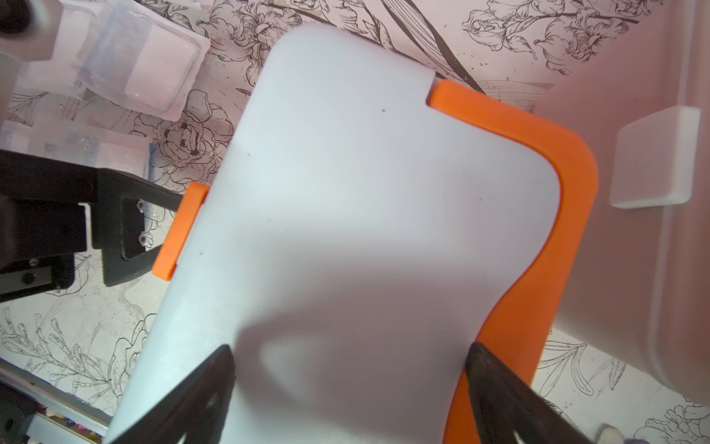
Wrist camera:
Give the two-axis move, ignoring depth, that centers the gripper on the lid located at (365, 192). Measure in inches. Digits only. Count right and up as positive. (+0.2, +2.0)
how far left right up down to get on the orange handle
Measure in inches. Digits only. Positive means right and up. (+3.7, +2.1)
Teleop check — nudging the hand 2.2 inches forward, would it still be short of the orange handle? no
